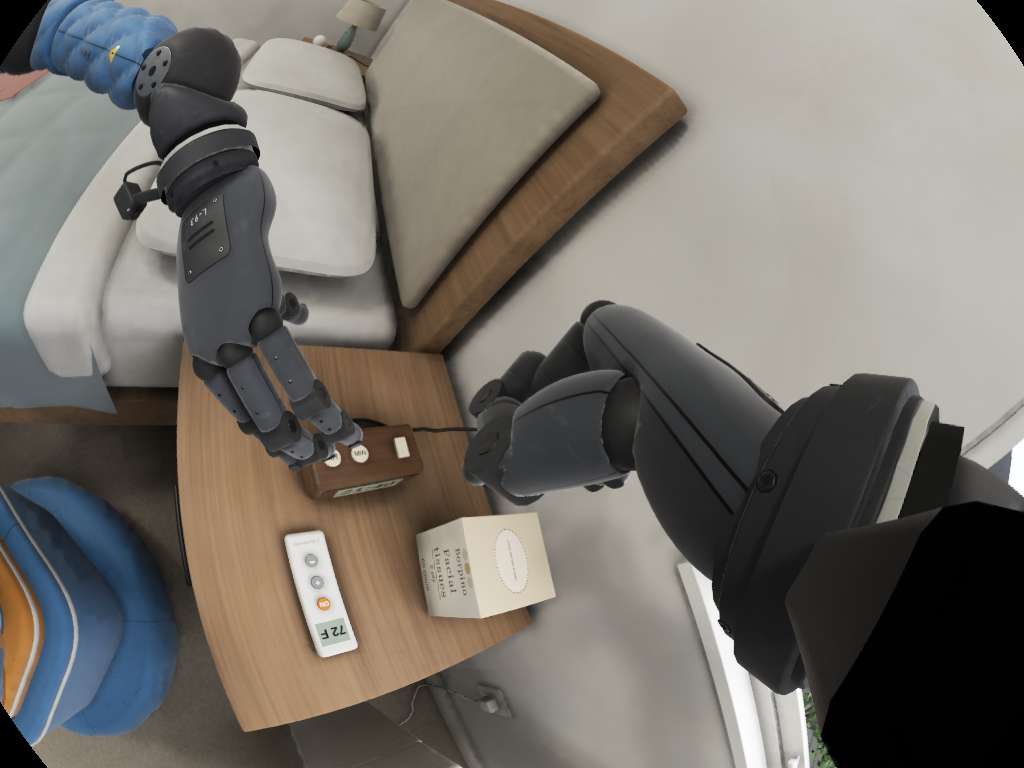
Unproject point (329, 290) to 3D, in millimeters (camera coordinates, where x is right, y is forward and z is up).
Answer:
(-315, 558, 161)

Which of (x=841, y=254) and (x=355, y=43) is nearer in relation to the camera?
(x=841, y=254)

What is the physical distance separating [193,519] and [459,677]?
71.2 cm

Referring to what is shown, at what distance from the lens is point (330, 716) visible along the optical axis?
0.463 meters

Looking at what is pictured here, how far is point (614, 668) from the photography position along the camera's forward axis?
39.2 centimetres

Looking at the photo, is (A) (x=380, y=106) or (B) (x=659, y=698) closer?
(B) (x=659, y=698)

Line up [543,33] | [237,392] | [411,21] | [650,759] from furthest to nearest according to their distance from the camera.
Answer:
[411,21] > [543,33] > [650,759] > [237,392]

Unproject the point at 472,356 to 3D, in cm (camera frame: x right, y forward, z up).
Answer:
(-6.8, 62.0, 4.7)

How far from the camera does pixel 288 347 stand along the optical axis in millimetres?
150

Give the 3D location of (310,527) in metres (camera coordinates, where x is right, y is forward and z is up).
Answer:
(-0.244, 0.370, -0.174)

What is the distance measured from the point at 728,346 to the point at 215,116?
445 millimetres

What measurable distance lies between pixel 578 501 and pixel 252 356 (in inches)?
16.26

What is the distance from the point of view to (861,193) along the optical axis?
0.660 feet

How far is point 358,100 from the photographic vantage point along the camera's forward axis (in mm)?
812

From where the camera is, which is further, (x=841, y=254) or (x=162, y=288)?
(x=162, y=288)

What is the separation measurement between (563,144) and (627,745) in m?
0.892

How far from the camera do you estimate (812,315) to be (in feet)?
0.847

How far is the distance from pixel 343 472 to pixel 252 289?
29.2cm

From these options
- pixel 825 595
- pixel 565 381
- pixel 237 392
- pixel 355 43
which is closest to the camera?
pixel 825 595

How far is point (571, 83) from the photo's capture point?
0.339 meters

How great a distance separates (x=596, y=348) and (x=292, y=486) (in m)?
0.425

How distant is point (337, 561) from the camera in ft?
1.215

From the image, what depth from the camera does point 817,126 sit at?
21.9 cm
